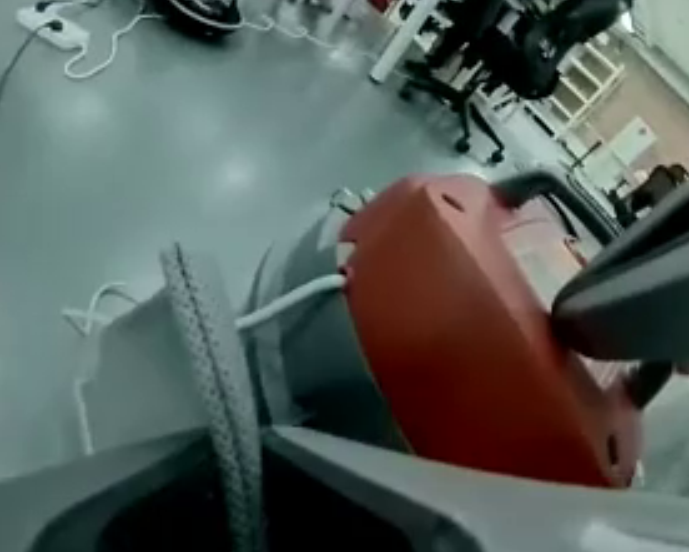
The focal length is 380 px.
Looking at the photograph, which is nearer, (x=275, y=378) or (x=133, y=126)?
(x=275, y=378)

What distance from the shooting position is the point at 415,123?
1.63 m

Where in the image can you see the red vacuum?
(468, 348)

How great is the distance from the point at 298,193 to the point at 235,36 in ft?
2.75

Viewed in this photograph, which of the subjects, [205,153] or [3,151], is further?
[205,153]

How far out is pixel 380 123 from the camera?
1.40 metres

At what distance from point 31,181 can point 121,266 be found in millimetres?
225

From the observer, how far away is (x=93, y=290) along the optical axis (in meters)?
0.45

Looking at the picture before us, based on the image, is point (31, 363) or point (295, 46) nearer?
point (31, 363)

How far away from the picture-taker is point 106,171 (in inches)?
22.22

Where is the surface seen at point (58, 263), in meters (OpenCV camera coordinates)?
(-0.403, -0.011, 0.436)

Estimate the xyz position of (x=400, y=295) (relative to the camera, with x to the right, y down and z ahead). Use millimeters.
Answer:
(23, 8, 162)

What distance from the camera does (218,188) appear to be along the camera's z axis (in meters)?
0.71

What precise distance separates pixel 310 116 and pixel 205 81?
0.35 meters

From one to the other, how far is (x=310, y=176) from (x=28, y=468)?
0.82 meters

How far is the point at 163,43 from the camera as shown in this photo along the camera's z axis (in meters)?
0.91

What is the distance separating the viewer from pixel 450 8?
1.57 metres

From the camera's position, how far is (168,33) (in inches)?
37.66
